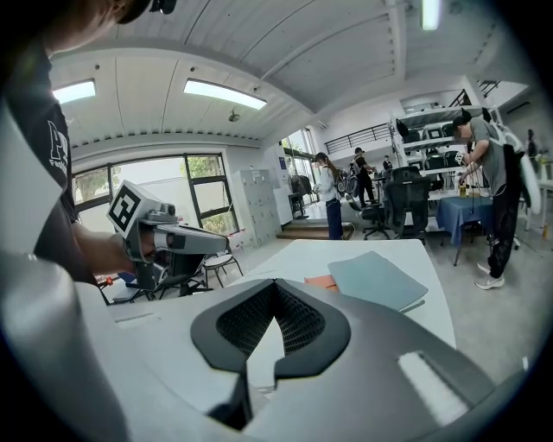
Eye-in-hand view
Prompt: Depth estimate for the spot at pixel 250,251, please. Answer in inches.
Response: 112.3

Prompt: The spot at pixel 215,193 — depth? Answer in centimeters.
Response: 309.4

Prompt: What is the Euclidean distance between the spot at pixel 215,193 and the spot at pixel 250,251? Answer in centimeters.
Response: 167.6

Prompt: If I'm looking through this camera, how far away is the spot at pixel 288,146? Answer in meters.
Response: 5.070

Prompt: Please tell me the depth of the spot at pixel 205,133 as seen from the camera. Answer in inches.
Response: 97.7

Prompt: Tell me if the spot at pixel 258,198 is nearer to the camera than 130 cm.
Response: nope

